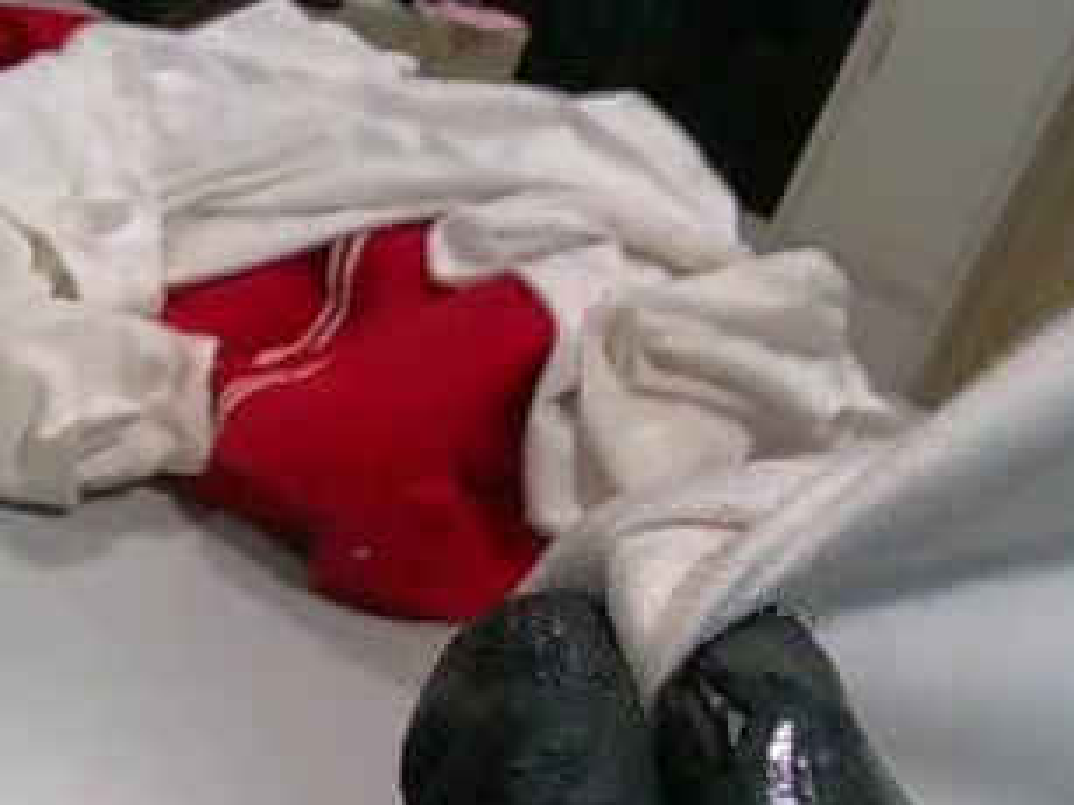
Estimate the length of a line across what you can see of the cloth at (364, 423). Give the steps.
Physical span ~ 7.8 cm
Endpoints: (215, 423), (523, 423)
Span in pixels = 523 - 215 = 308 px
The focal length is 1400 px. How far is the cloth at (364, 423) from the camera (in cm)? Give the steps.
Depth = focal length * physical span / span in pixels = 1400 * 7.8 / 308 = 35.5 cm
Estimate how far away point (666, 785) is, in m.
0.071
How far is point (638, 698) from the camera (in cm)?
7.7
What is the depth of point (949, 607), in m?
0.103
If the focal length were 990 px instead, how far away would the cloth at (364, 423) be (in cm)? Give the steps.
Depth = focal length * physical span / span in pixels = 990 * 7.8 / 308 = 25.1 cm
